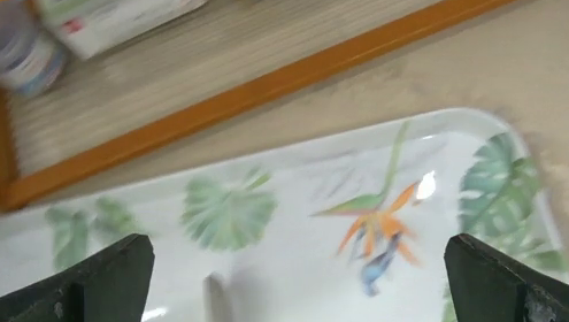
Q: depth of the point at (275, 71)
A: Maybe 38.0cm.
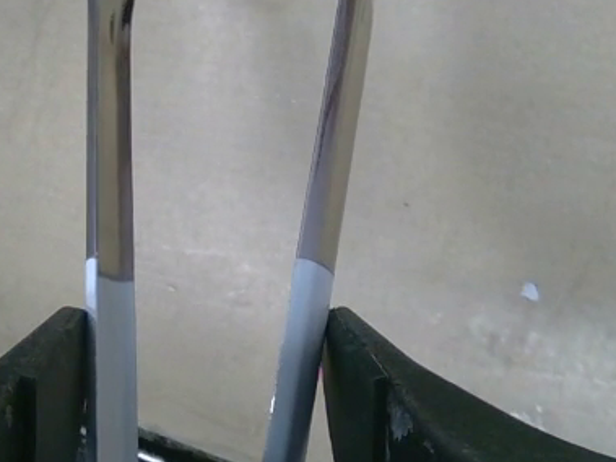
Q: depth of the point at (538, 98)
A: Maybe 21.8cm.
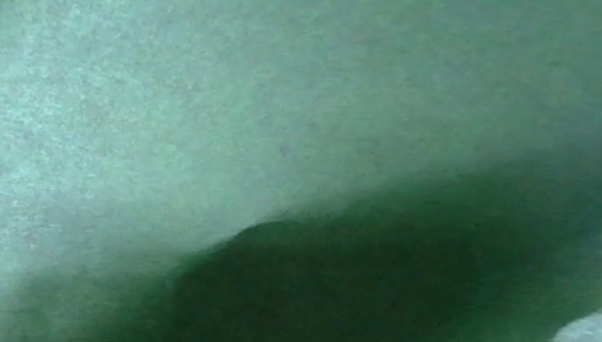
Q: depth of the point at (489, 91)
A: Maybe 7.2cm.
